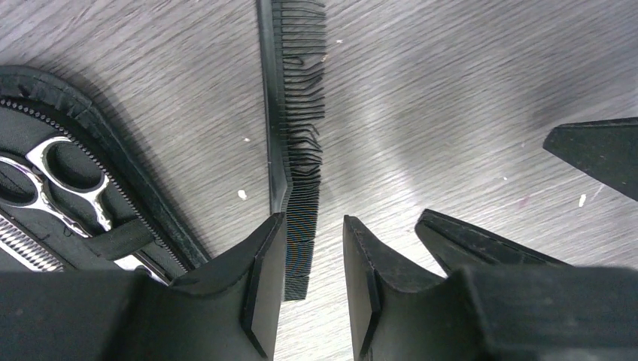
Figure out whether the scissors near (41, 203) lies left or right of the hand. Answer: left
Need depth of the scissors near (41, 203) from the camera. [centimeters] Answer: 14
